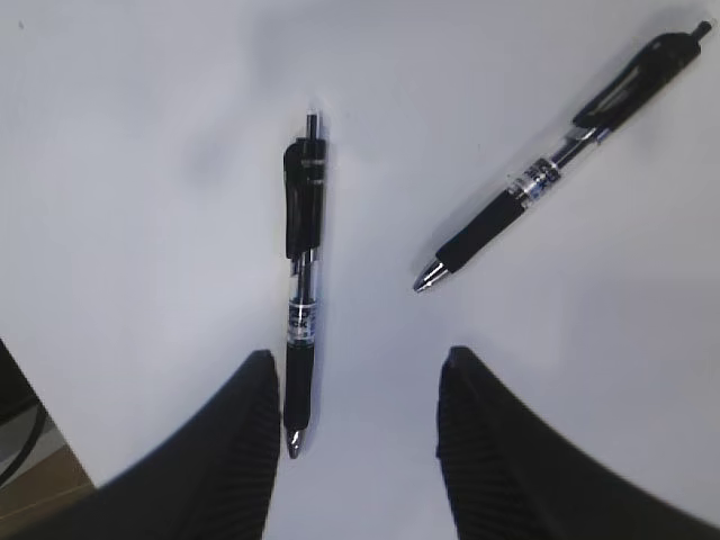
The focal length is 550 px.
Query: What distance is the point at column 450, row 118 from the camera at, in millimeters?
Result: Somewhere near 220 mm.
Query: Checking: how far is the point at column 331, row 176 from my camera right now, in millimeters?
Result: Its depth is about 224 mm.
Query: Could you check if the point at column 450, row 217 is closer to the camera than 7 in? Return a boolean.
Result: False
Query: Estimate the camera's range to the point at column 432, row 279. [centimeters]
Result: 23 cm.
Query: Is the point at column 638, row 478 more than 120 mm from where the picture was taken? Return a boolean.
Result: True
